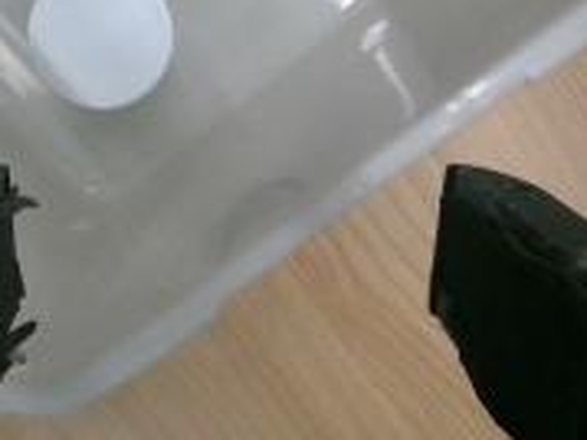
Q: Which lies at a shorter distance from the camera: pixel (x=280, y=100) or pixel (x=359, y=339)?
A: pixel (x=280, y=100)
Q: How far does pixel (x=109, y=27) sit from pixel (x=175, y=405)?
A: approximately 160 mm
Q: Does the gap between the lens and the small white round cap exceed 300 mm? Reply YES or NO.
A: NO
